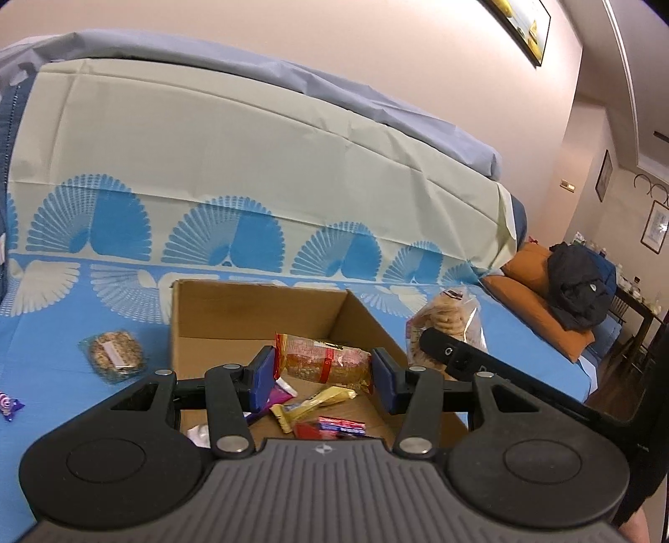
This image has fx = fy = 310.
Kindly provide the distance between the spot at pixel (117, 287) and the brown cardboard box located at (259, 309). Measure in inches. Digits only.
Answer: 11.5
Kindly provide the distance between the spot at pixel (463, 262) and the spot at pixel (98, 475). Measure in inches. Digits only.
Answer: 46.8
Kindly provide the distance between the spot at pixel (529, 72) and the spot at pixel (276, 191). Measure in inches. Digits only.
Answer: 57.9
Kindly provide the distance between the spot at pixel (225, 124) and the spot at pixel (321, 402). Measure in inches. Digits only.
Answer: 20.7
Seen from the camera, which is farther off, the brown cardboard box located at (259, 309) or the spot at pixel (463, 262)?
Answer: spot at pixel (463, 262)
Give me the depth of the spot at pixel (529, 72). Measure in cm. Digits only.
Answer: 105.0
